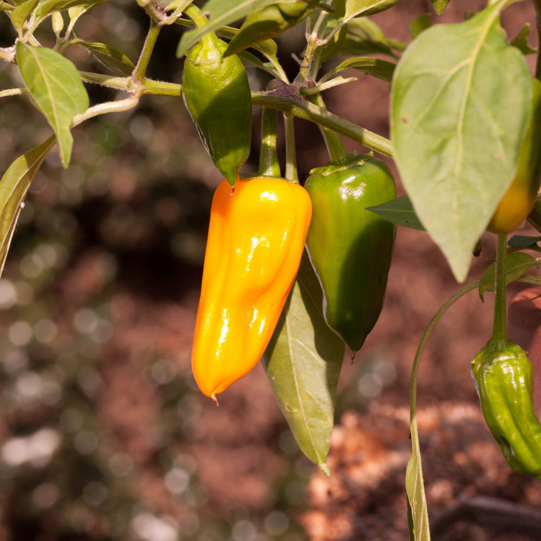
[request] how long is the thing, the ripe orange pepper at pixel (245,275)
A rough figure will do. Write numbers in words.
[reply] Three inches
[request] If I drew a straight line from the pepper stem at pixel (500,293) to the ripe orange pepper at pixel (245,275), how long would it be? A rough figure will do. Write numbers in words.
[reply] Four inches
[request] Let me know the length of the green pepper at pixel (351,242). A rough figure will do. Write numbers in words.
[reply] Three inches
[request] In this image, is the green pepper at pixel (351,242) narrower than 0.5 inches? Write 1 for yes and 0 for no.
[reply] 0
[request] Does the ripe orange pepper at pixel (245,275) have a width larger than 2 inches? Write 1 for yes and 0 for no.
[reply] 0
